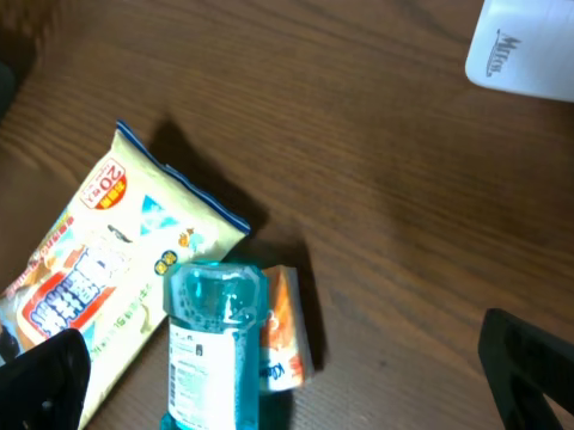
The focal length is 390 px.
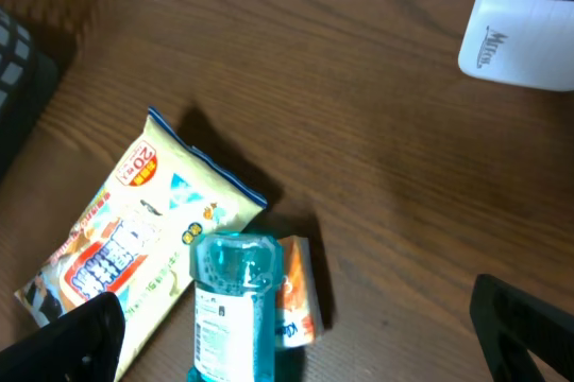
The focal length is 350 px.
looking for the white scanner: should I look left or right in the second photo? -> right
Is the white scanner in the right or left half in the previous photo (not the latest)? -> right
